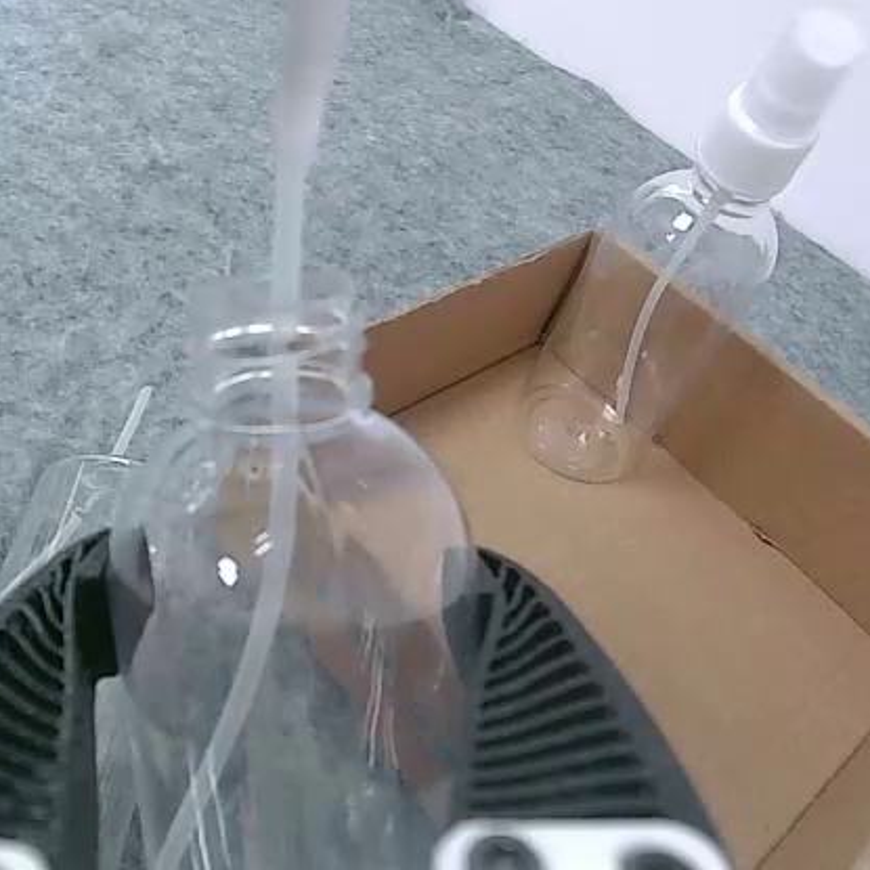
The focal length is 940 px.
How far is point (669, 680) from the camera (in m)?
0.248
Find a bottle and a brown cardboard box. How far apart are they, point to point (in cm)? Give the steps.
Bottle: at (676, 267), depth ≈ 24.9 cm
Brown cardboard box: at (759, 577), depth ≈ 27.5 cm
Gap in the image plane ≈ 9.4 cm
Depth gap = 27.5 − 24.9 = 2.6 cm
Straight-line distance = √(gap in the image plane² + depth gap²) = √(9.4² + 2.6²) = 9.8 cm
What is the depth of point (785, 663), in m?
0.258
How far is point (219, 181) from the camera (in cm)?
34.7
